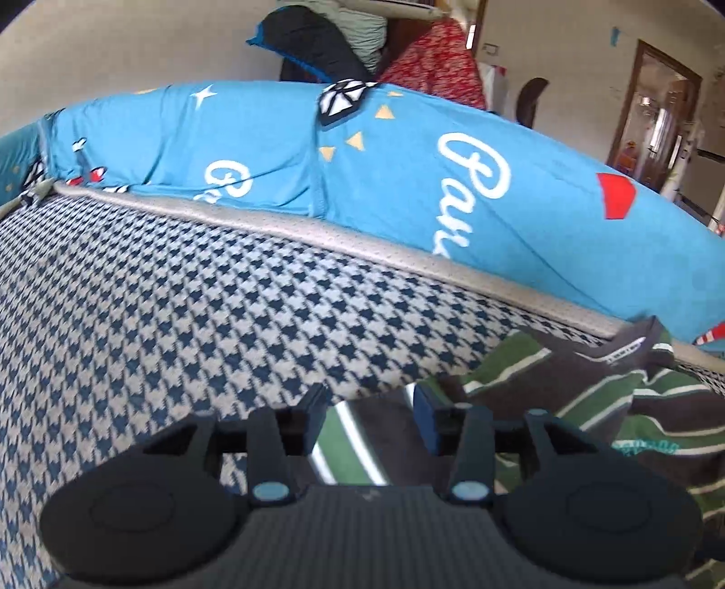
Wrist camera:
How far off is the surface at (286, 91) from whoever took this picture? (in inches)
Its depth is about 12.9 inches.
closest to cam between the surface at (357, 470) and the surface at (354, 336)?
It's the surface at (357, 470).
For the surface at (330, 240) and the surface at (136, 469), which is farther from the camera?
Farther: the surface at (330, 240)
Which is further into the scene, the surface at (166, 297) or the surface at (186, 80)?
That would be the surface at (186, 80).
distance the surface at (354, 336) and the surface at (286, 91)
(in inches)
Roughly 11.8 inches in a straight line.
